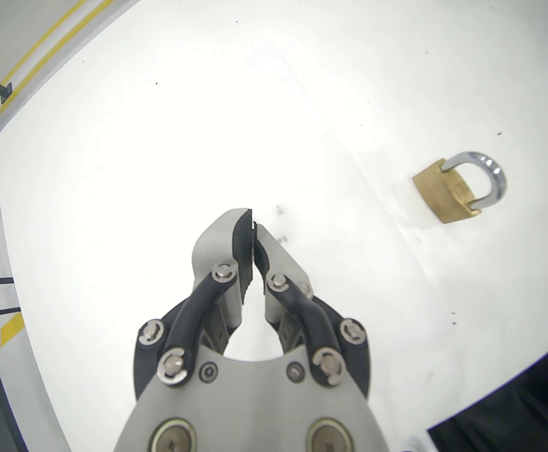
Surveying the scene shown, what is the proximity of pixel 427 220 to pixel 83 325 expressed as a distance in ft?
1.169

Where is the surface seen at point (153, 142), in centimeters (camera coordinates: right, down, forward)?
(-12.0, -9.7, 22.7)

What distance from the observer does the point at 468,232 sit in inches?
6.07

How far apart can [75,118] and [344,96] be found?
33.5cm

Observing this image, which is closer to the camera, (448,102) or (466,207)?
(466,207)

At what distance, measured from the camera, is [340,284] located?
0.168 metres

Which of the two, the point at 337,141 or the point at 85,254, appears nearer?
the point at 337,141

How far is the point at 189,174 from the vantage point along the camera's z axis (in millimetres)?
213

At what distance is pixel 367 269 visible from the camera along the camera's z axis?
6.51 inches

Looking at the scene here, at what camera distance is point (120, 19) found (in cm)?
26.4

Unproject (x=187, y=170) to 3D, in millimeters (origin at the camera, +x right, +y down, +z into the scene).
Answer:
(-76, -60, 214)

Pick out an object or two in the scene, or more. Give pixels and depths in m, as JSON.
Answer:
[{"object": "lock", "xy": [454, 193], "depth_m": 0.133}, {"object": "worktop", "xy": [127, 150], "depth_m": 0.232}]

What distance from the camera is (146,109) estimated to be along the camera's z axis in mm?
234

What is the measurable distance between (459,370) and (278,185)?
0.681ft

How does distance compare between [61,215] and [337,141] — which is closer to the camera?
[337,141]

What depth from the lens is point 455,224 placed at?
157mm

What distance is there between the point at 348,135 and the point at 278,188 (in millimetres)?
80

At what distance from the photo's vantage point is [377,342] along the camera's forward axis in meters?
0.156
